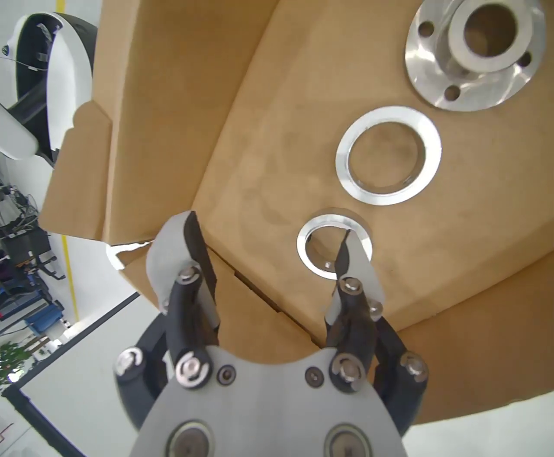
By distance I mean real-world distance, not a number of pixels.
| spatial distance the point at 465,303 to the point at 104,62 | 0.44 metres |
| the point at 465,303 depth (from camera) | 0.12 metres |
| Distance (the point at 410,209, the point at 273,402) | 0.12 metres |
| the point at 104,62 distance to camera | 0.24 metres |
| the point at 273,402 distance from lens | 0.05 metres |
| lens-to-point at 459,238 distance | 0.11 metres |
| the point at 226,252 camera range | 0.20 metres |
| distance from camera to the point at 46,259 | 2.67 metres |
